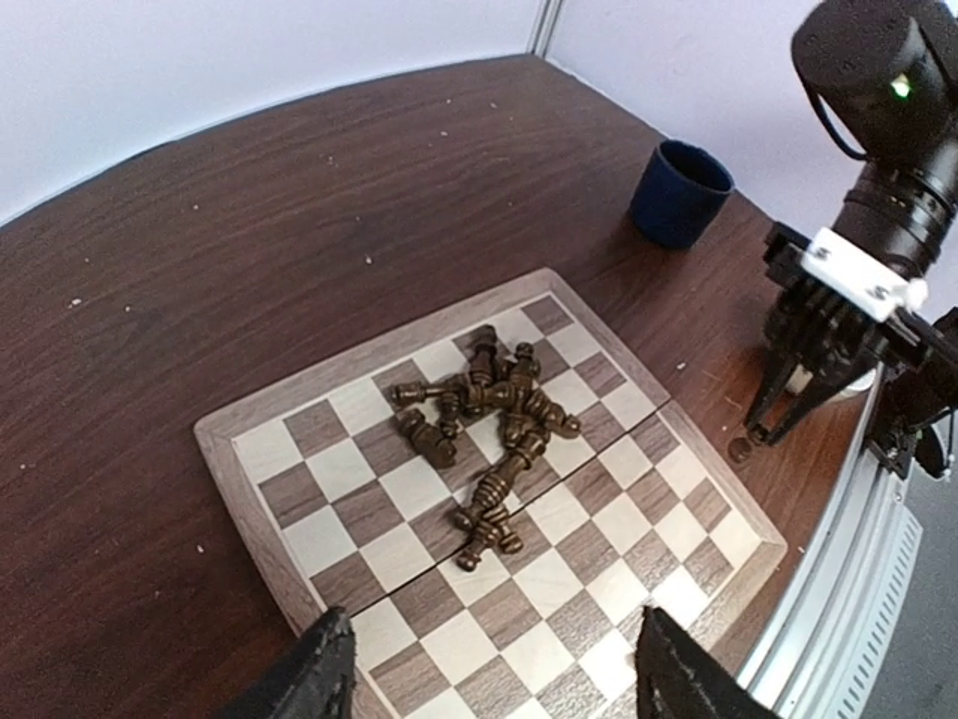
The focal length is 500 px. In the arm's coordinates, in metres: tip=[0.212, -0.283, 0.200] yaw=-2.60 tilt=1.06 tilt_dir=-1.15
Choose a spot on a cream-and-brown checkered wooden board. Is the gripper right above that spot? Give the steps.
Cream-and-brown checkered wooden board: at (633, 516)
Going straight down, the gripper lands at: (427, 666)
Error right in the image ~ 0.121 m
Error up in the image ~ 0.091 m
Image right, in the arm's axes = (cos(yaw), sin(yaw)) = (cos(-2.60), sin(-2.60)) = (-0.857, -0.516)
Image up, in the arm's axes = (-sin(yaw), cos(yaw)) = (0.516, -0.857)
Move = error right * image right + error up * image up = 0.121 * (-0.857, -0.516) + 0.091 * (0.516, -0.857) = (-0.057, -0.140) m
Goal = tip + move = (0.212, -0.283) + (-0.057, -0.140) = (0.155, -0.423) m
Length of the move = sqrt((-0.057)**2 + (-0.140)**2) = 0.151 m
Lined up (within 0.02 m)? 0.151 >= 0.02, so no
